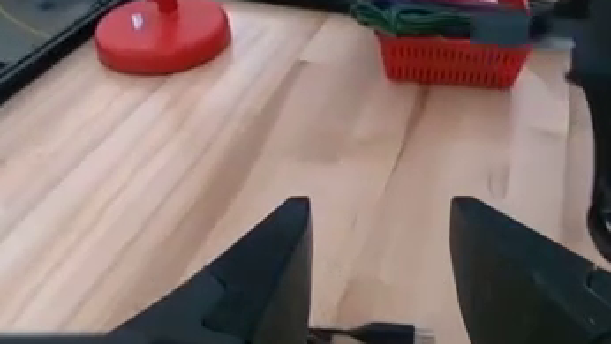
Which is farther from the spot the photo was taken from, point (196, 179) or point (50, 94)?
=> point (50, 94)
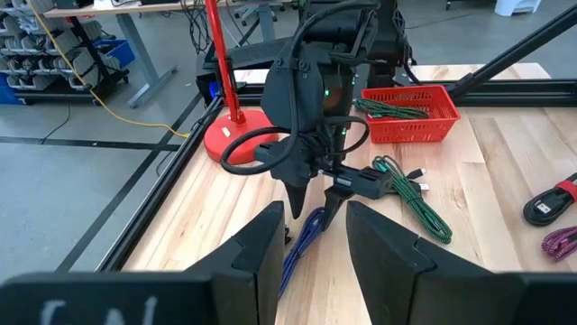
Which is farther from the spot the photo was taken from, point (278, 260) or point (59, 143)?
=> point (59, 143)
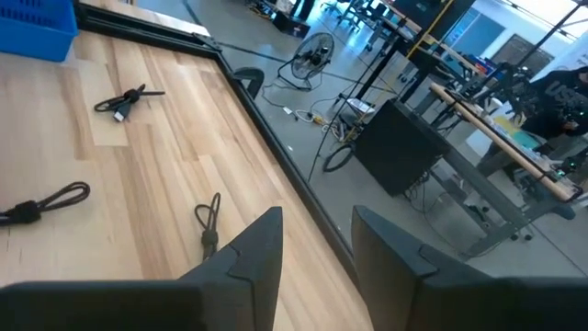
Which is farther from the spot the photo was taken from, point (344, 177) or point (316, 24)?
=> point (316, 24)
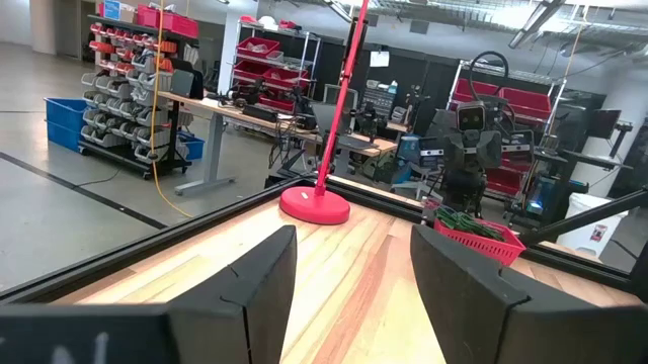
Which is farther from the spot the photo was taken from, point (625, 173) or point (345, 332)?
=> point (625, 173)
